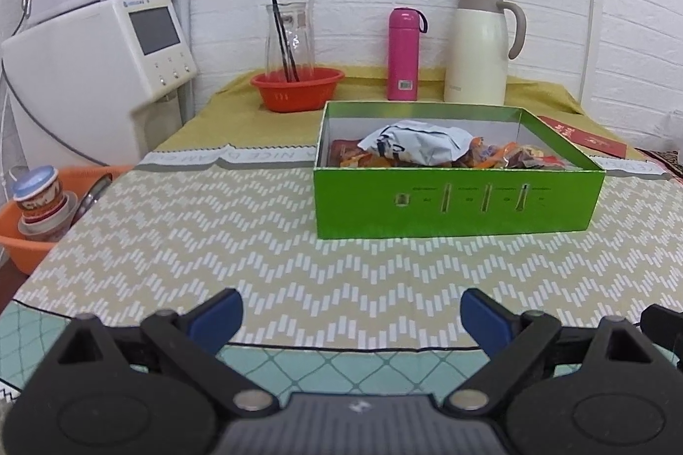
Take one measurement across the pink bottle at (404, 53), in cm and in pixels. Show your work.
Real span ≈ 6.4 cm
Edge pixels: (387, 53), (419, 54)
Span in pixels = √((419 − 387)² + (54 − 53)²) = 32 px
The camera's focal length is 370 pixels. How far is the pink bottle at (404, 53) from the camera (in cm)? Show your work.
Depth = focal length × real span ÷ span in pixels = 370 × 6.4 ÷ 32 = 74.0 cm
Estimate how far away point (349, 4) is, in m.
0.71
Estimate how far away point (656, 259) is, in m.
0.28
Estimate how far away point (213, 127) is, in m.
0.59
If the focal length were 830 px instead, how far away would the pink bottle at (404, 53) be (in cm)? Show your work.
Depth = focal length × real span ÷ span in pixels = 830 × 6.4 ÷ 32 = 166.0 cm
